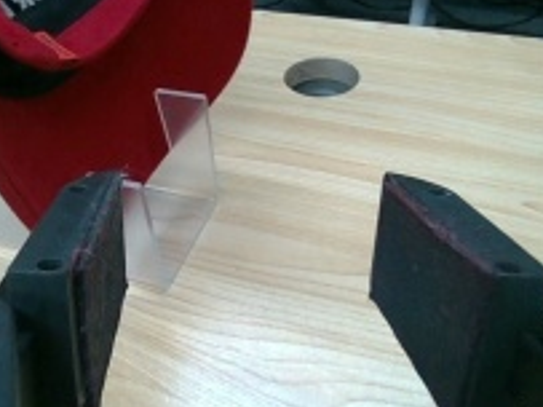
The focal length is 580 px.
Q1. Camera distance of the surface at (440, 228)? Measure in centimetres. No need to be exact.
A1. 9

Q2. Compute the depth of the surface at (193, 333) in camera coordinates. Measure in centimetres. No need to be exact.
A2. 26

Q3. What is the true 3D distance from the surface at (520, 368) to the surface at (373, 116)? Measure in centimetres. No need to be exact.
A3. 30

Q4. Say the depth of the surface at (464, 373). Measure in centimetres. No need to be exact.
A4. 8

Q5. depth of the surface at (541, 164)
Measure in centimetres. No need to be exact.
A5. 33

